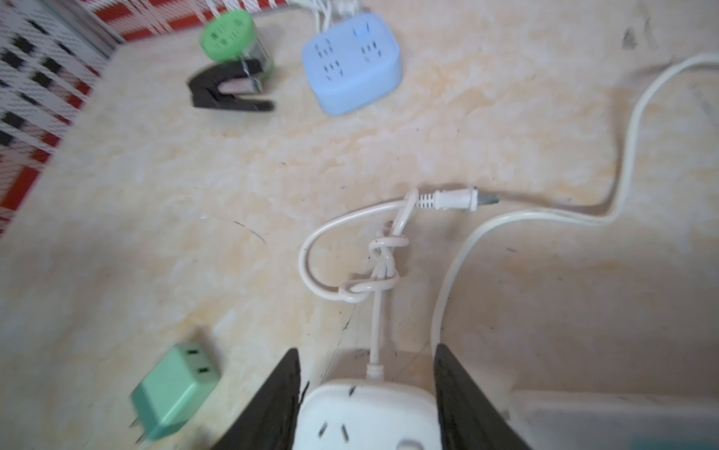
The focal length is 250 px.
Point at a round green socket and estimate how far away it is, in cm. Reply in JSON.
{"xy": [227, 35], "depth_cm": 29.4}
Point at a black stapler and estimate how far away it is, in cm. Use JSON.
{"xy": [227, 91], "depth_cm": 29.4}
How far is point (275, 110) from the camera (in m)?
0.304
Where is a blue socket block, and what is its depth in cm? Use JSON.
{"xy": [352, 62], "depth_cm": 25.7}
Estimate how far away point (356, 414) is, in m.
0.148
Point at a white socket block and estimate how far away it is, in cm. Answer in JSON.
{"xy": [370, 416], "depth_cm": 14.6}
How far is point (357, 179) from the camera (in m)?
0.242
